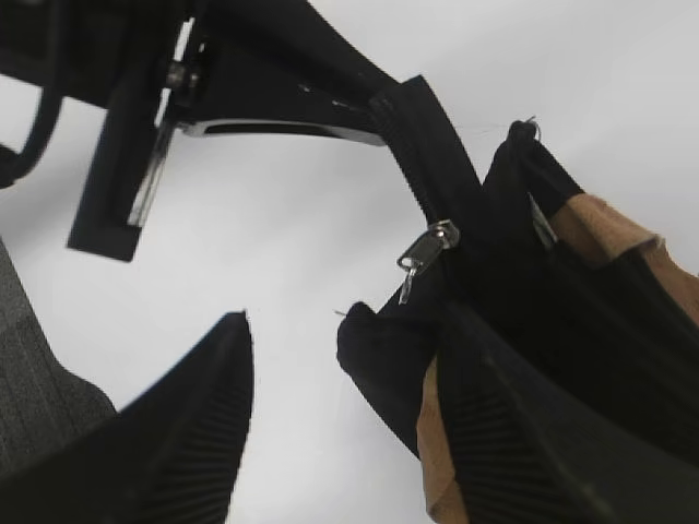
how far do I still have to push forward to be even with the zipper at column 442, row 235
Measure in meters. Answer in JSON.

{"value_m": 0.050}

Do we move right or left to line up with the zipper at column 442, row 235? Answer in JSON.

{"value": "right"}

